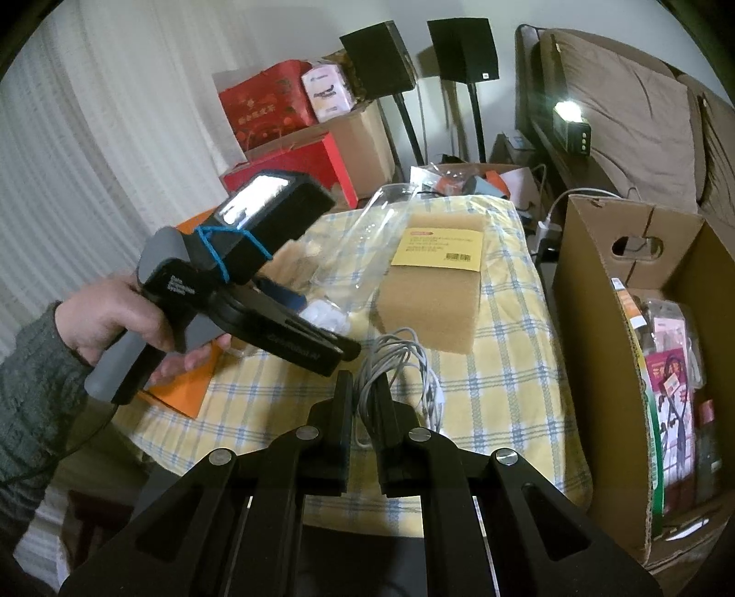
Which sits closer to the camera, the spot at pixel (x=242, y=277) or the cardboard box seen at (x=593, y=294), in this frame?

The spot at pixel (x=242, y=277).

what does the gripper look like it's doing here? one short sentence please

it seems to be picking up or moving a coiled pale cable on the table.

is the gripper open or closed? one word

closed

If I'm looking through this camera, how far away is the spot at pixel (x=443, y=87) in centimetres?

77.5 cm.

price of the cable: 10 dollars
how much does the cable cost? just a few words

10 dollars

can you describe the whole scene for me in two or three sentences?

a table with a yellow and blue checked cloth holds a brown box, a coiled pale cable and some clear plastic packaging, with black gripper jaws in front. a hand on the left holds a dark handheld device, and an open cardboard box full of items sits on the right. behind the table are two black speakers on stands, some red boxes and a sofa with brownish cushions.

